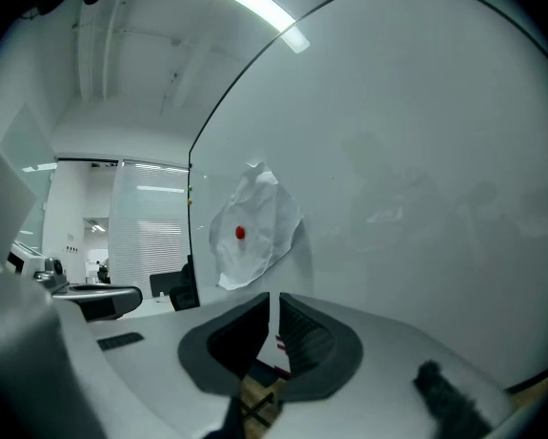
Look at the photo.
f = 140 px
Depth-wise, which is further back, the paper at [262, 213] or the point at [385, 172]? the paper at [262, 213]
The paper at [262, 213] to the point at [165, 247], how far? 171 cm
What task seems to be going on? Possibly handling the paper on the whiteboard
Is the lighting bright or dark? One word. Bright
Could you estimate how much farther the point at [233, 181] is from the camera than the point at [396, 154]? 23 cm
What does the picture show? A fisheye view from a gripper facing a whiteboard with a crumpled white sheet held by a red magnet, with an office area visible to the left.
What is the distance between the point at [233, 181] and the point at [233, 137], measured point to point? 14 cm
